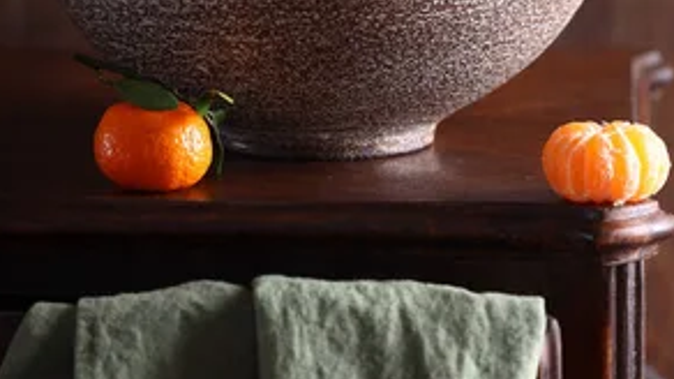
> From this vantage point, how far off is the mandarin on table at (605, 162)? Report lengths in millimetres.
It's about 1424 millimetres away.
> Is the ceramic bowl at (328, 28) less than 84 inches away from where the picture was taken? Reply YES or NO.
YES
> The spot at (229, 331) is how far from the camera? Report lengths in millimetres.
The spot at (229, 331) sits about 1394 millimetres away.
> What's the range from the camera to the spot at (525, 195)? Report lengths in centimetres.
Maybe 145.7 centimetres.
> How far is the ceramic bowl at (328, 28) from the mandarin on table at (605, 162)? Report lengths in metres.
Close to 0.145 metres.
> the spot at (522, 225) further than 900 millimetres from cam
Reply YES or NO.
YES
